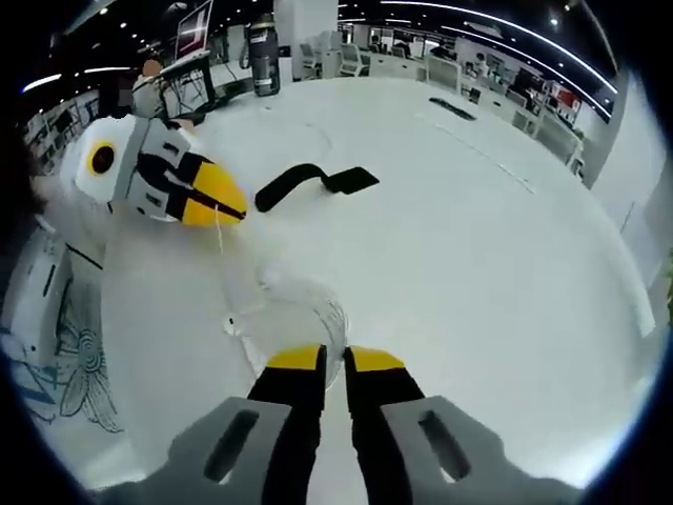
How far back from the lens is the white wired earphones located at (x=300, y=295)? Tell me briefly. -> Looks like 14.8 centimeters.
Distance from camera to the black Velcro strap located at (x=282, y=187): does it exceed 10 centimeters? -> Yes.
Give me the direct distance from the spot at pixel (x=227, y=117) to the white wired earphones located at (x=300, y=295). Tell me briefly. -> approx 43.4 centimeters
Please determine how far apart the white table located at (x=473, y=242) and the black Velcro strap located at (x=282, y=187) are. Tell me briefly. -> It's about 18.6 centimeters.
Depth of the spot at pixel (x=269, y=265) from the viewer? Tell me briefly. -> I'd estimate 16.1 centimeters.
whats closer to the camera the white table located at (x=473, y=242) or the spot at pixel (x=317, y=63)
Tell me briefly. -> The nearer one is the white table located at (x=473, y=242).
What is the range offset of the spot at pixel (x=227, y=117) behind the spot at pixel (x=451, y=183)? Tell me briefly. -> My estimate is 12.9 centimeters.
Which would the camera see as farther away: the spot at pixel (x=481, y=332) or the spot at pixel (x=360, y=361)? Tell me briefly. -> My answer is the spot at pixel (x=481, y=332).
